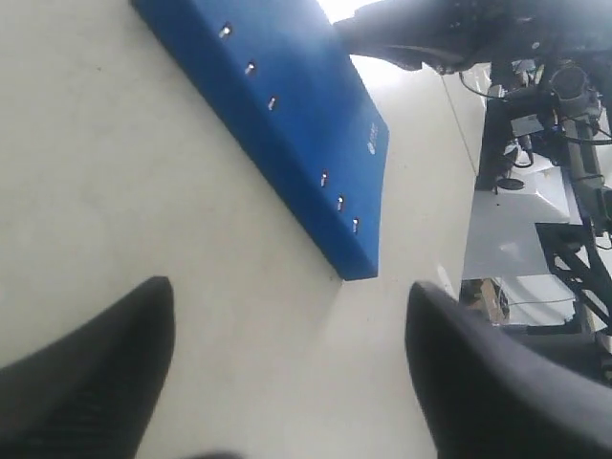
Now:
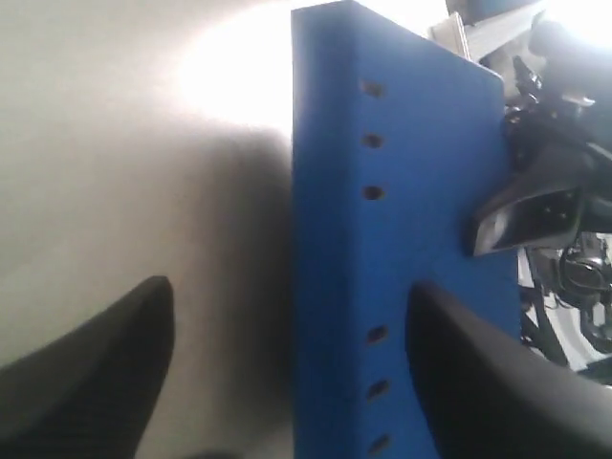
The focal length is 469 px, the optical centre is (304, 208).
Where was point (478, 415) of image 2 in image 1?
on the gripper
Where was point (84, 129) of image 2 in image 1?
out of view
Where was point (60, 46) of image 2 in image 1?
out of view
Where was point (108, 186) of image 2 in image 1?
out of view
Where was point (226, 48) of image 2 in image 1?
out of view
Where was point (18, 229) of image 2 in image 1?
out of view
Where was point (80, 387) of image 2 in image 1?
on the gripper
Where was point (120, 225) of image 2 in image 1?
out of view
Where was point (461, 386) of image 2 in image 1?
on the gripper
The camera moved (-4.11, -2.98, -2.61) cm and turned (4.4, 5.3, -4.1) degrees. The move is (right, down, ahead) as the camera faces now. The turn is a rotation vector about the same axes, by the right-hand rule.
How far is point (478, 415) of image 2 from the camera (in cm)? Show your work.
In image 1: it moves with the camera, so can't triangulate
Depth ≈ 8.8 cm
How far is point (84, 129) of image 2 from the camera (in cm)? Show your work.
In image 1: out of view, so can't triangulate
Depth ≈ 15.0 cm
